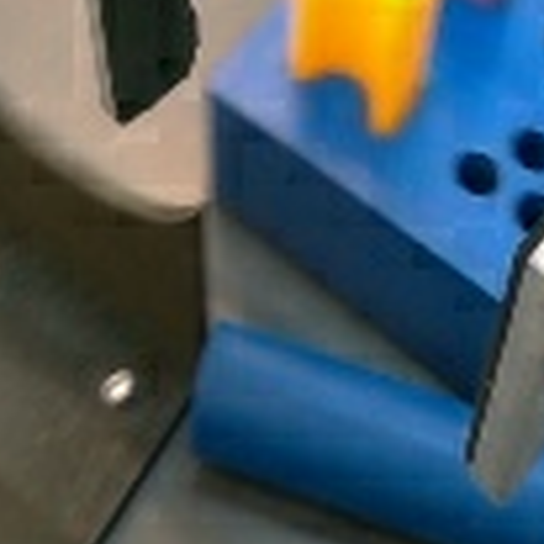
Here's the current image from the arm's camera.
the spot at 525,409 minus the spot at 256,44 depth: -236 mm
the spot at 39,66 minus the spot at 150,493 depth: 115 mm
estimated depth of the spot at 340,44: 346 mm
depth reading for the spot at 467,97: 350 mm
